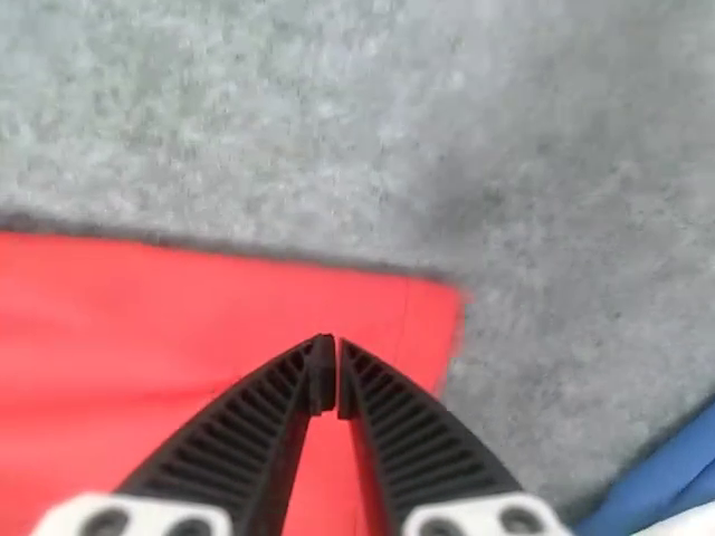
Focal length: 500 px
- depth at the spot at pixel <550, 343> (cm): 19
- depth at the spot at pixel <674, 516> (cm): 18
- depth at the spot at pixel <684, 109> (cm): 17
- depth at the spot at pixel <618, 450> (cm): 20
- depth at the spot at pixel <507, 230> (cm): 18
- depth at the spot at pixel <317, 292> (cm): 18
